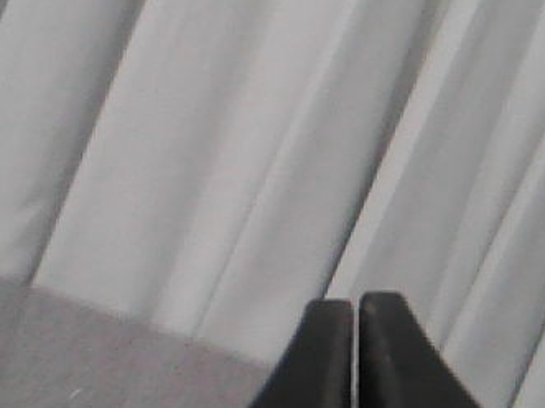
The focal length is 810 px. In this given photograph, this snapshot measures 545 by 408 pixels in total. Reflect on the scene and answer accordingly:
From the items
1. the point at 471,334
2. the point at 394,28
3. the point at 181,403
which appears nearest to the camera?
the point at 181,403

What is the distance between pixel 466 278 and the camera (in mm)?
835

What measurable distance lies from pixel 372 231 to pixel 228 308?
16.7 cm

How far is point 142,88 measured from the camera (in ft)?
2.630

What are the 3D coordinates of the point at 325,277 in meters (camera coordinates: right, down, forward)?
(0.054, 0.075, 0.843)

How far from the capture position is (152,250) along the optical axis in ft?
2.780

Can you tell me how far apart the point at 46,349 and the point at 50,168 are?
182 millimetres

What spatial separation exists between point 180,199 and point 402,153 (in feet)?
0.746

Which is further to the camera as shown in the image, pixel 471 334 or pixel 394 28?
pixel 471 334

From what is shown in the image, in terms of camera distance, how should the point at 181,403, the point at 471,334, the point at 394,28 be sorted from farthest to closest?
the point at 471,334, the point at 394,28, the point at 181,403

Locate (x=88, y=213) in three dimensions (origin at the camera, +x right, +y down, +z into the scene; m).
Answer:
(-0.179, 0.008, 0.827)

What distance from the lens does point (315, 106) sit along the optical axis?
31.19 inches

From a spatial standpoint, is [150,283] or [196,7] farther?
[150,283]

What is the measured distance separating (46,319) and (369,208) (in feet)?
1.041

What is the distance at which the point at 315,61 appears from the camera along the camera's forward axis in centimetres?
78.4

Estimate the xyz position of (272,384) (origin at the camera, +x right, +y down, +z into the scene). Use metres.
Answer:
(0.000, 0.020, 0.094)

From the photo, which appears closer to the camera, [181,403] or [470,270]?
[181,403]

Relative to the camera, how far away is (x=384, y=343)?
101 mm

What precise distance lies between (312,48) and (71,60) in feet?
0.750

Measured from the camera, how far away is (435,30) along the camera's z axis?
0.785 m

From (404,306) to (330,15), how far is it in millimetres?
693

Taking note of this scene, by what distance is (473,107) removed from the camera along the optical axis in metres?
0.803

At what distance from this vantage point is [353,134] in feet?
2.667
